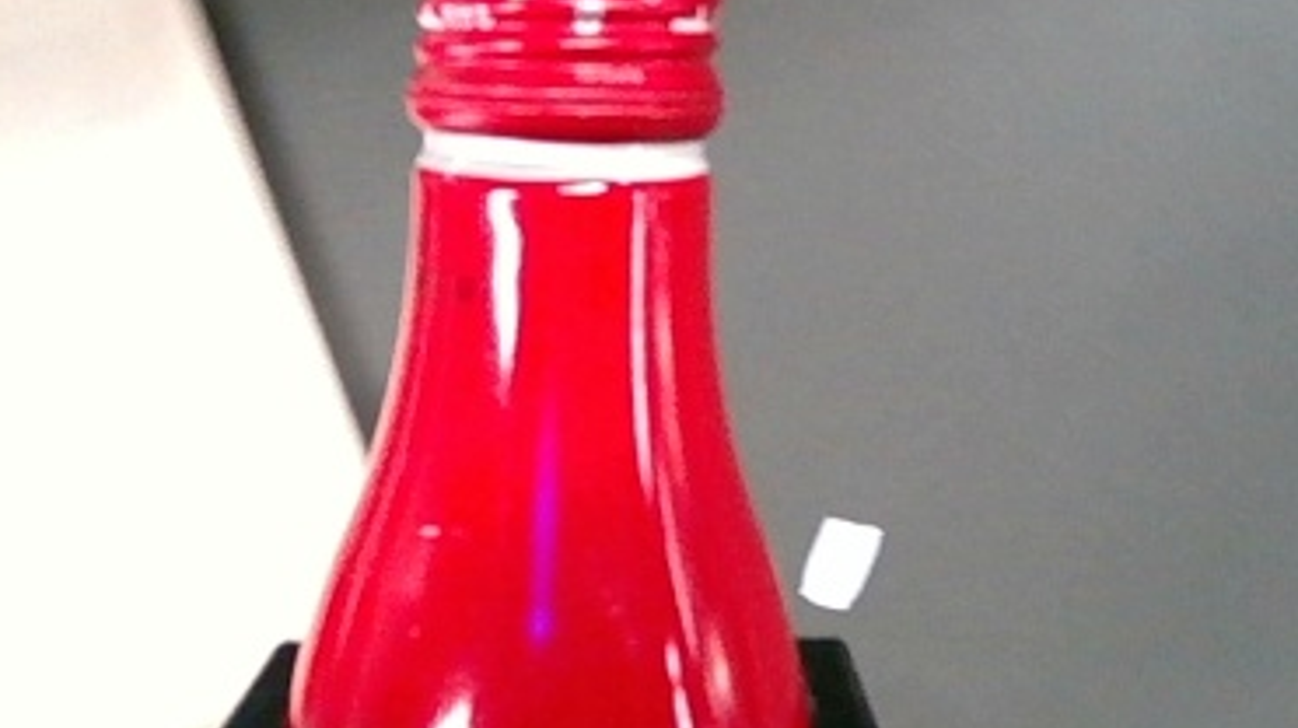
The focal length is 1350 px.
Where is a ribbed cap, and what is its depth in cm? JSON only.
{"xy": [568, 33], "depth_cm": 10.8}
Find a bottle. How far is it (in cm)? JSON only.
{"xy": [547, 722], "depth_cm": 10.6}
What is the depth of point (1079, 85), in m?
0.424
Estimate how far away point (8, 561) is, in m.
0.439
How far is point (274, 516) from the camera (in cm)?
43.6
